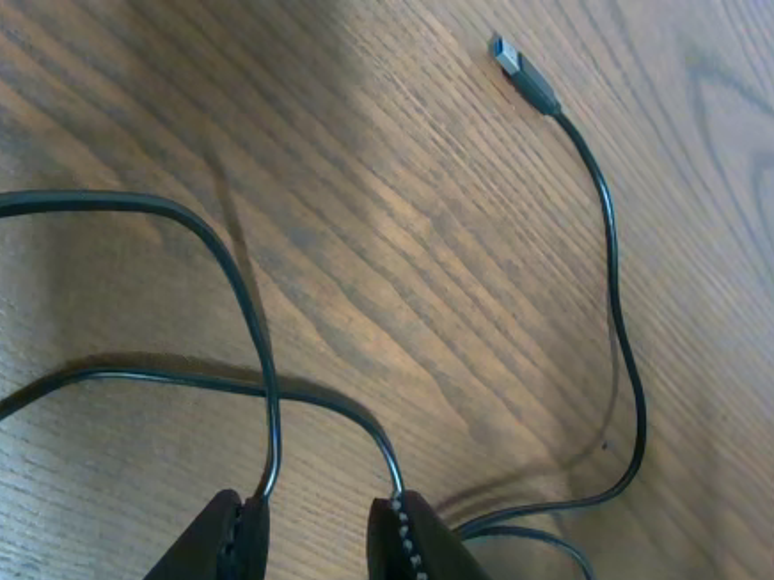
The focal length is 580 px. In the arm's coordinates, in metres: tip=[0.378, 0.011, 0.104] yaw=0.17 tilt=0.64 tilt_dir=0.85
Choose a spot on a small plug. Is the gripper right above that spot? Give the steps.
Small plug: pixel (522, 73)
Where the gripper would land: (149, 401)
Offset right in the picture ~ 0.162 m
Offset up in the picture ~ 0.134 m
Picture right, in the arm's axes = (cos(yaw), sin(yaw)) = (cos(0.17), sin(0.17)) = (0.986, 0.169)
Picture up, in the arm's axes = (-sin(yaw), cos(yaw)) = (-0.169, 0.986)
Move = offset right * picture right + offset up * picture up = 0.162 * (0.986, 0.169) + 0.134 * (-0.169, 0.986) = (0.137, 0.160) m
Target = tip + move = (0.378, 0.011) + (0.137, 0.160) = (0.515, 0.171) m
Distance to move = sqrt(0.137**2 + 0.160**2) = 0.211 m
Lined up (within 0.02 m)? 0.211 >= 0.02, so no
